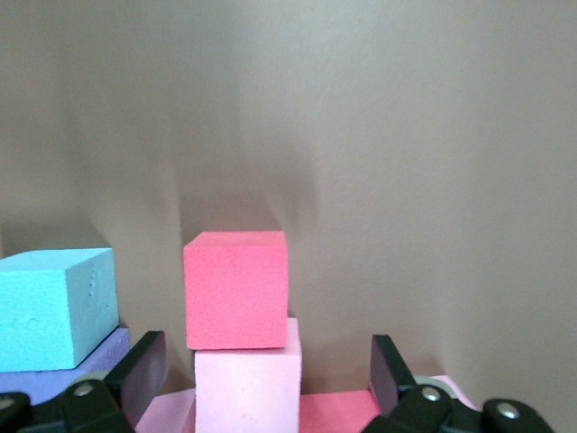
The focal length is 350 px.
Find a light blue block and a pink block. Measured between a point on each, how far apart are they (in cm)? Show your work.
Light blue block: pixel (59, 307), depth ≈ 19.1 cm
Pink block: pixel (247, 388), depth ≈ 19.3 cm
Offset across the image ≈ 11.3 cm
Depth offset = 19.3 − 19.1 = 0.2 cm
Distance = √(offset across the image² + depth offset²) = √(11.3² + 0.2²) = 11.3 cm
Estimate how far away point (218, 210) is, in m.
0.249
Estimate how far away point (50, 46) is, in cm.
23.1
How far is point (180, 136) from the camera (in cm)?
24.2
